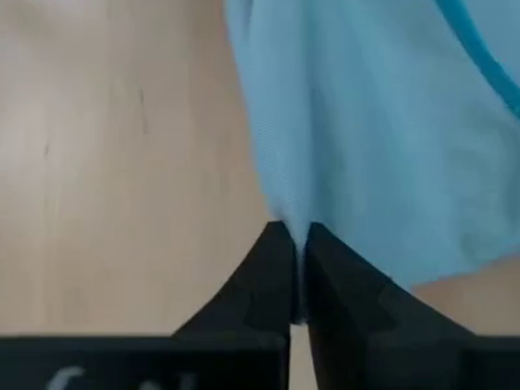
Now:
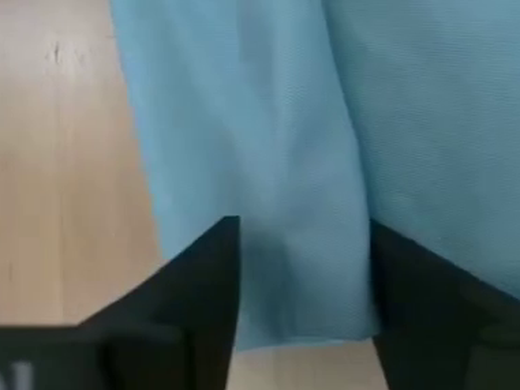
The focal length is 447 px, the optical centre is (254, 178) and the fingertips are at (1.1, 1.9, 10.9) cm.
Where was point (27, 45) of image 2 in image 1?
[21, 144]
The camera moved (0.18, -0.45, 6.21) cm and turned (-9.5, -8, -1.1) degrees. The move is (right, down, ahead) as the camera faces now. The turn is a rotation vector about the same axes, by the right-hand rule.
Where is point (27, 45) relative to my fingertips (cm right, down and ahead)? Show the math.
In image 1: (21, 144)
Lens distortion: small
Corrected for the turn = (21, 144) rotated by (9.5, 8, 1.1) degrees = (92, 68)
Disparity in x = 92 - 27 = 65 px
Pixels from centre = 92 - 254 = -162 px
Depth = (focal length × move right - pixels from centre × move ahead) / disparity = (447 × 0.18 - (-162) × 6.21) / 65 = (80.46 - (-1006.02)) / 65 = 1086.48 / 65 = 16.7 cm
Right of the camera = (x - centre x) × depth / focal length = (27 - 254) × 16.7 / 447 = -8.5 cm
Down from the camera = (y - centre y) × depth / focal length = (45 - 178) × 16.7 / 447 = -5.0 cm
Offset = (right, down, depth) - fingertips = (-8.5, -5.0, 16.7) - (1.1, 1.9, 10.9) = (-9.6, -6.9, 5.8) cm
Between the fingers? no
